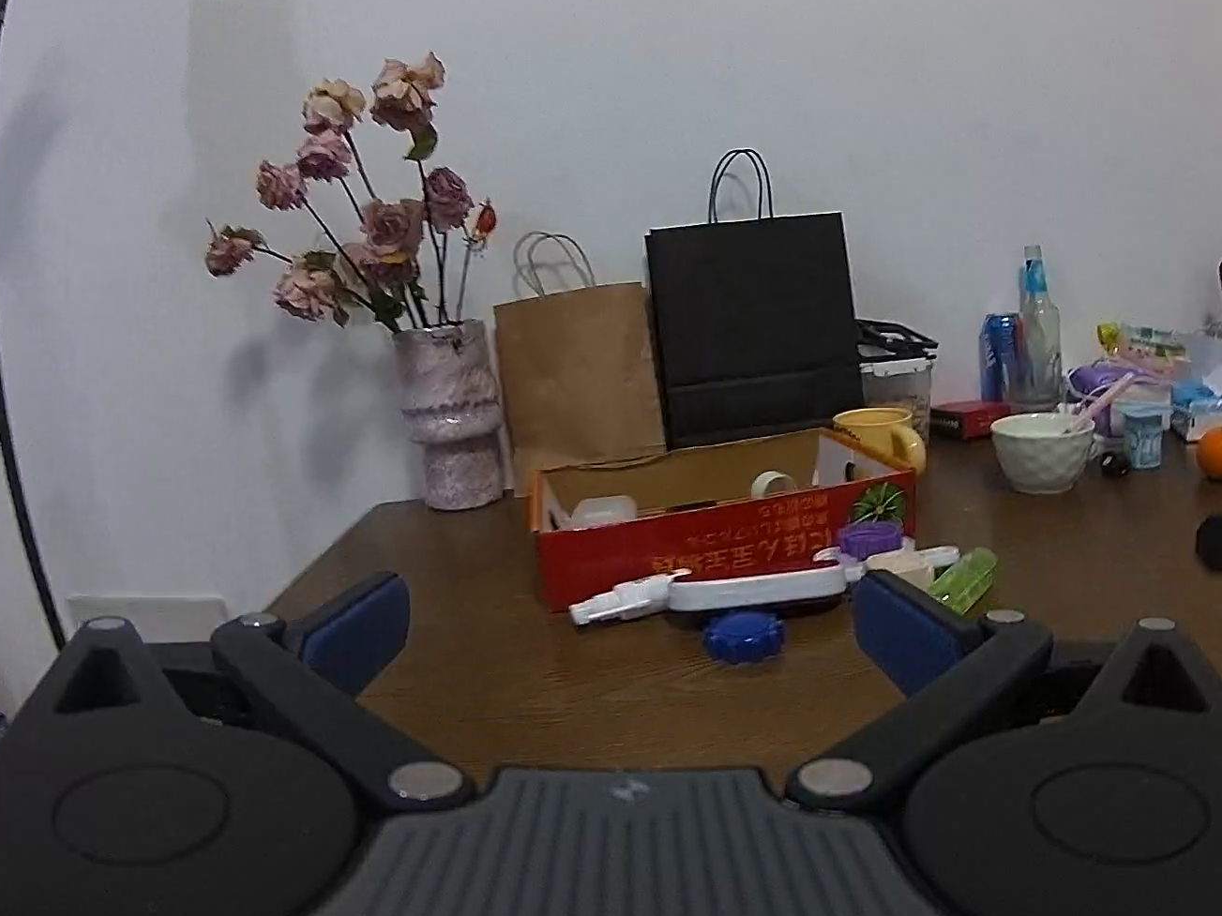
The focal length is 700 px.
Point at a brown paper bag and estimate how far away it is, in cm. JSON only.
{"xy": [571, 352], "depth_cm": 91.9}
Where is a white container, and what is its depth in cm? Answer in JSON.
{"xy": [1040, 453], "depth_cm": 62.4}
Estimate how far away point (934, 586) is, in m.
0.44
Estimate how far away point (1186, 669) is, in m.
0.07
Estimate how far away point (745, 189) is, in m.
0.95
